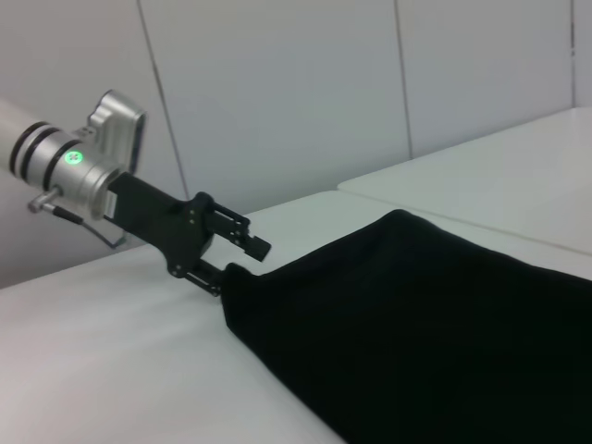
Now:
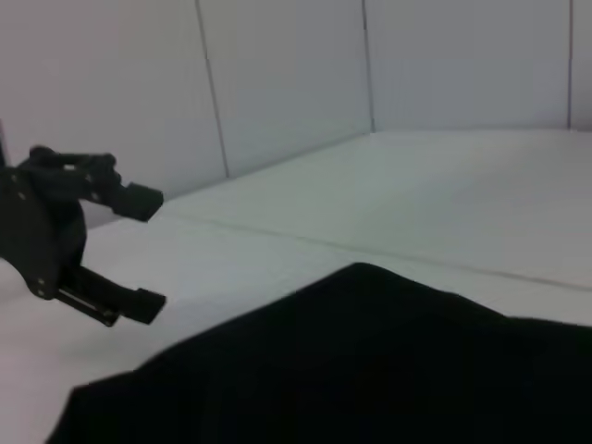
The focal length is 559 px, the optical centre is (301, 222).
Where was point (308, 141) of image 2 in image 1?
[500, 119]
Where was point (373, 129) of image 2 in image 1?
[573, 106]
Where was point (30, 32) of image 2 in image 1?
[242, 20]
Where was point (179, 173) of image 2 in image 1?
[366, 152]
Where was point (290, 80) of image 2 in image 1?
[486, 54]
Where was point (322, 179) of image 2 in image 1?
[516, 163]
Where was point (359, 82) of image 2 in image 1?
[563, 54]
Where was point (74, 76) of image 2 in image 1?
[277, 60]
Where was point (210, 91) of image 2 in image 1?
[401, 69]
